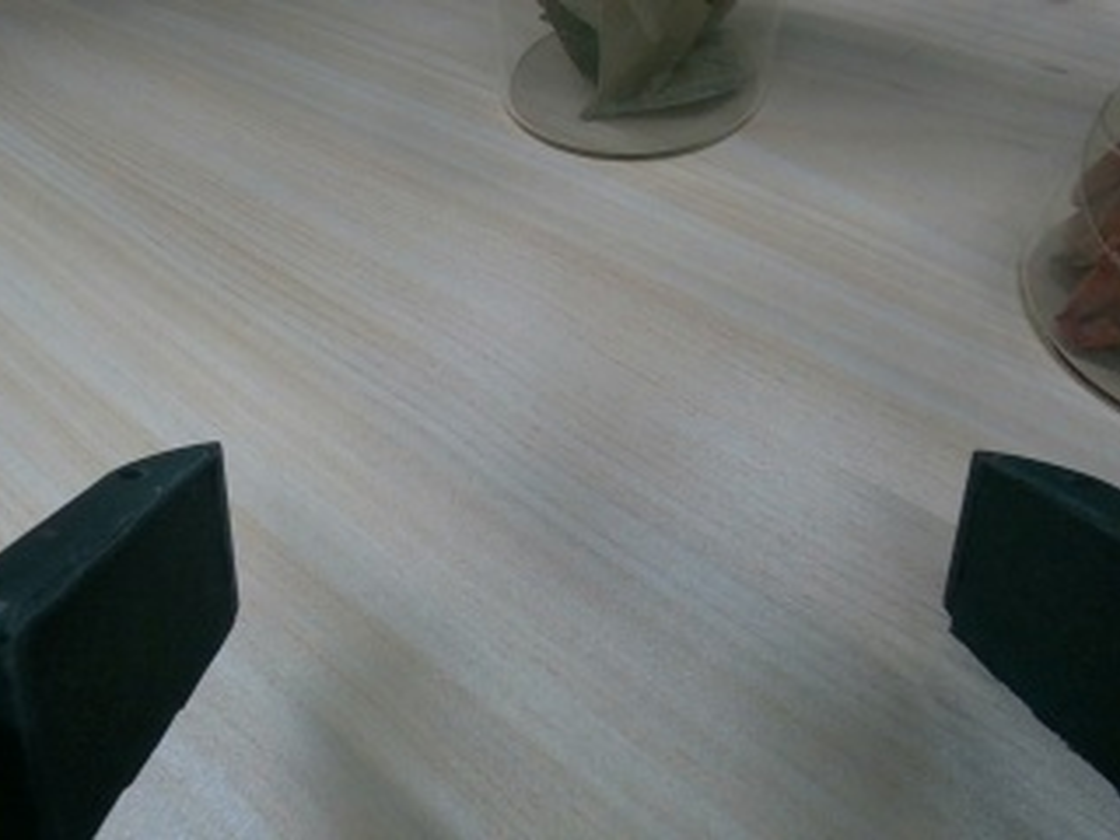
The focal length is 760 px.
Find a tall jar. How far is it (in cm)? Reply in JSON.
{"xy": [631, 75], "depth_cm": 16.0}
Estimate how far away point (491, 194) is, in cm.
16.8
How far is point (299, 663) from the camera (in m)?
0.111
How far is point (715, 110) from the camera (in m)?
0.168
